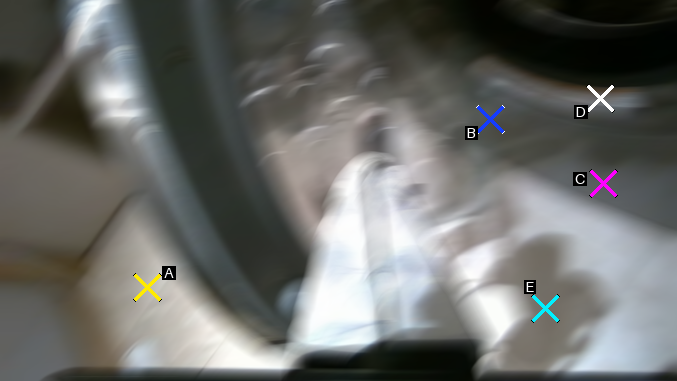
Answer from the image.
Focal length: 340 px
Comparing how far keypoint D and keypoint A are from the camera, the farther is keypoint A.
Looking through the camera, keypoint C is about 23.9 inches away.
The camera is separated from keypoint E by 28.0 inches.
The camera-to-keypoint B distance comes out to 24.9 inches.
